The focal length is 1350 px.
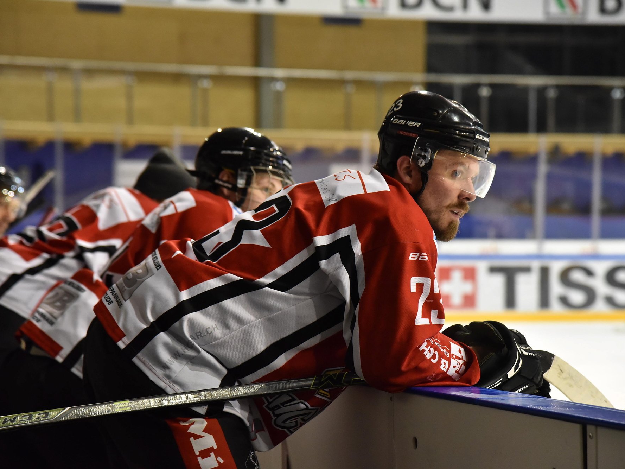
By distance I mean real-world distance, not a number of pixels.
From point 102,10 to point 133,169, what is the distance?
3.96 m

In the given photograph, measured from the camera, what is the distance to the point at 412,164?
3.01m

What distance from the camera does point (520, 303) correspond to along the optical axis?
1456 cm

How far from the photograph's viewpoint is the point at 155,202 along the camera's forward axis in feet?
17.3

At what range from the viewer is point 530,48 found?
19.9 meters

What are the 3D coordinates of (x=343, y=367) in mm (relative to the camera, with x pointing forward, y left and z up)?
(2818, -64, -278)

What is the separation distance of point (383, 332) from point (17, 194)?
5.48 metres

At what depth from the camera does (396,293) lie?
8.17 feet

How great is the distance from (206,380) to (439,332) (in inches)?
18.8

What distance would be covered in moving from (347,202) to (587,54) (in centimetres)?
1789

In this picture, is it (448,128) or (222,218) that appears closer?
(448,128)

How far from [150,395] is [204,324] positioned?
17 centimetres

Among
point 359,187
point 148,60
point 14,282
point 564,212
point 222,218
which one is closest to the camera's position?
point 359,187

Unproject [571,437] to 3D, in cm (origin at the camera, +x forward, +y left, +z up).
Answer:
(213, -41, -32)

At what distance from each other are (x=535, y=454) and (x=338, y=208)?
2.15 ft

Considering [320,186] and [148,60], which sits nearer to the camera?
[320,186]

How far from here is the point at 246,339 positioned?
260 centimetres

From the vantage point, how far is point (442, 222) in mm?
3065

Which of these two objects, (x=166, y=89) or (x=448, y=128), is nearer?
(x=448, y=128)

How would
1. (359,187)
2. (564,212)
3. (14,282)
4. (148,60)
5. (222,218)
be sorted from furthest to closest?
(148,60) → (564,212) → (14,282) → (222,218) → (359,187)

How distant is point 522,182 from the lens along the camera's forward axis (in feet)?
51.5

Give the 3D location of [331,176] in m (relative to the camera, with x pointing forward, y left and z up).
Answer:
(2.75, -0.04, 0.12)

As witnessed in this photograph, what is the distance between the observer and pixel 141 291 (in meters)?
2.70
